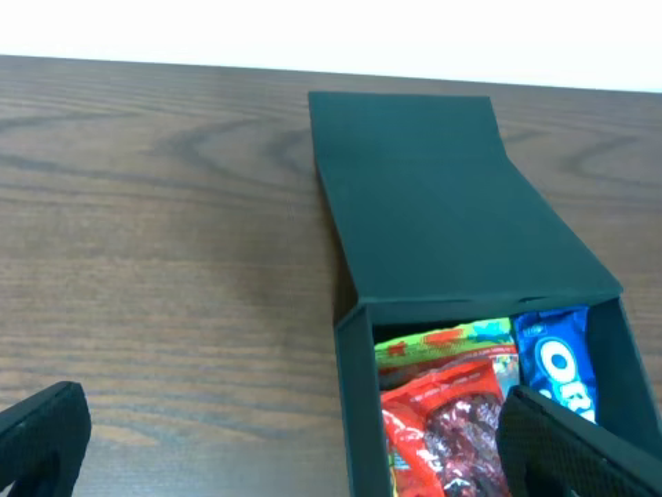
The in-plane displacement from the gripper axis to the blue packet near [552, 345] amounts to 20.0 cm to the right and 14.3 cm down.
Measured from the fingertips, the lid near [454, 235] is 29.6 cm away.
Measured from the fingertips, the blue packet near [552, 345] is 31.8 cm away.
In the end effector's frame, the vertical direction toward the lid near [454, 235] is down.
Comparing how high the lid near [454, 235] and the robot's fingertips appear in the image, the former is higher.
